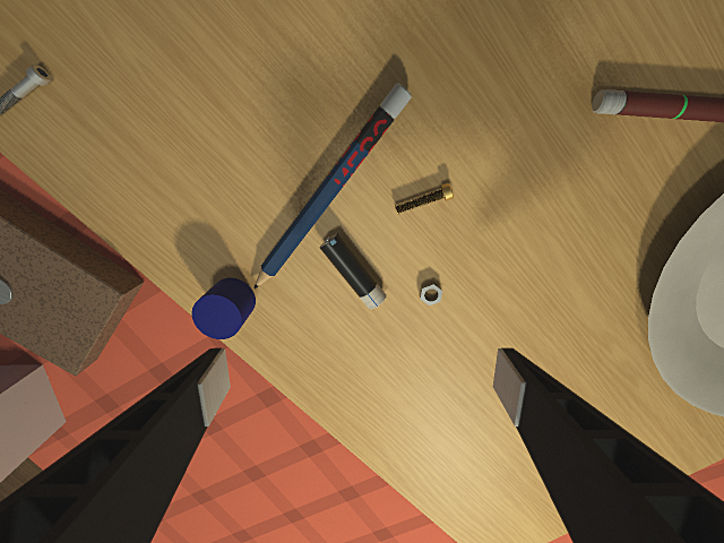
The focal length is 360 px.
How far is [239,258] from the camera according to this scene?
0.750 feet

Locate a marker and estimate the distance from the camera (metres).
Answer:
(658, 105), 0.179 metres

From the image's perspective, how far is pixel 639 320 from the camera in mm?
233

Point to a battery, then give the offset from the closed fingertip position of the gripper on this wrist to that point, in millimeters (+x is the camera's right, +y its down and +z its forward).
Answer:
[353,270], offset (-5, -35, 84)

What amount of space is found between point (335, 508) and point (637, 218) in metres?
0.312

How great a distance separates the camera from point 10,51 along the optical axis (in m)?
0.192

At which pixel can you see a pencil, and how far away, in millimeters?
(335, 180), 199 millimeters

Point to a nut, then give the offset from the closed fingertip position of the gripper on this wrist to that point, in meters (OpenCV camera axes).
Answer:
[433, 298], offset (0.046, -0.018, 0.100)

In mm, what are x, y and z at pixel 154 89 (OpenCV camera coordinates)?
(-113, -99, 196)

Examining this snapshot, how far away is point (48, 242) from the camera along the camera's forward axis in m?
0.211

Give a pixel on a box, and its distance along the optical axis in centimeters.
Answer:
(58, 290), 21.9 centimeters

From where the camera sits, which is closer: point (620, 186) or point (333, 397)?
point (620, 186)

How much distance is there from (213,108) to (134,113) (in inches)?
1.78

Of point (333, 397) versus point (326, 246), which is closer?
point (326, 246)

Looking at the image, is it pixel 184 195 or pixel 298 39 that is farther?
pixel 184 195

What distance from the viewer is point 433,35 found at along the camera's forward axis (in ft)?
0.596

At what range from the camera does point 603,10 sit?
175mm

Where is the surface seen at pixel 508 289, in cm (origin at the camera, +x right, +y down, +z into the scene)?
(9.3, 1.1, 22.9)

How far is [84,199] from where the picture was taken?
8.62 inches

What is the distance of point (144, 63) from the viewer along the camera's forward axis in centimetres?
19.1

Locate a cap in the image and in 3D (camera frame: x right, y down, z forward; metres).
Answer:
[224, 309], at (-0.081, 0.022, 0.211)

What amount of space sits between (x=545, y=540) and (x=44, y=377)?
0.424 metres
